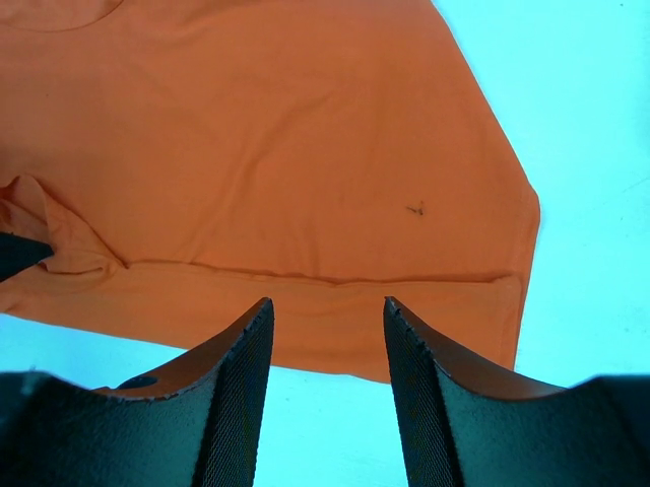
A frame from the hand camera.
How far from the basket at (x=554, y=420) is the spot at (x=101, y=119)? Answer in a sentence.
I can't find the basket in this picture.
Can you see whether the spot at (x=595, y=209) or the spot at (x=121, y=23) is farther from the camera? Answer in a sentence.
The spot at (x=121, y=23) is further.
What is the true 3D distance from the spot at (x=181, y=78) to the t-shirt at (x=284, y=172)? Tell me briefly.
~0.134 m
